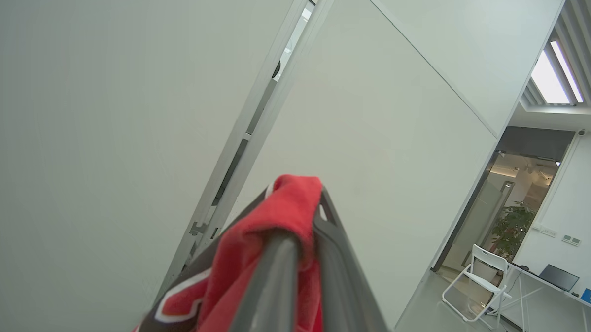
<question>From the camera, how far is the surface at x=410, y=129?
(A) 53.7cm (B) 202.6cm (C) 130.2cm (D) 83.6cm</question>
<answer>(D) 83.6cm</answer>
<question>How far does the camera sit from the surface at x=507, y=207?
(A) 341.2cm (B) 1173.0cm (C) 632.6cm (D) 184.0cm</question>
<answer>(A) 341.2cm</answer>
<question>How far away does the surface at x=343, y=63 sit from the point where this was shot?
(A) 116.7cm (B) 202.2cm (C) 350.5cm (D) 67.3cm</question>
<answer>(D) 67.3cm</answer>
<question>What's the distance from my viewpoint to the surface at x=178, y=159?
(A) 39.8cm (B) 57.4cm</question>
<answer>(B) 57.4cm</answer>
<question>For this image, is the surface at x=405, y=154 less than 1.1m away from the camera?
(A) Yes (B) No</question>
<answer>(A) Yes</answer>
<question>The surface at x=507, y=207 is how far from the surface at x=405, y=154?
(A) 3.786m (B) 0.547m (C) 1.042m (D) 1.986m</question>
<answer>(A) 3.786m</answer>
